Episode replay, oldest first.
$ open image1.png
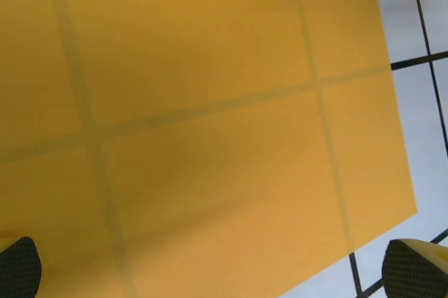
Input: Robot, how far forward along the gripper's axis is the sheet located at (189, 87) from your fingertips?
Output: The forward distance from the fingertips along the approach axis to the sheet located at (189, 87) is 5.0 cm.
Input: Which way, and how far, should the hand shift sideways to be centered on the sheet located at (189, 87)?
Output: Taken left-right from the claw, the sheet located at (189, 87) is located 0.7 cm left.
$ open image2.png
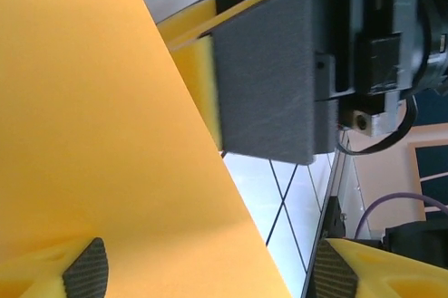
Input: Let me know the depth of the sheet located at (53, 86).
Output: The range from the camera to the sheet located at (53, 86) is 8.4 cm.
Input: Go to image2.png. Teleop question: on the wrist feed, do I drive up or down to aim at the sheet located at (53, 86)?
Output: To be aimed dead at the sheet located at (53, 86), I should move in my camera view up.
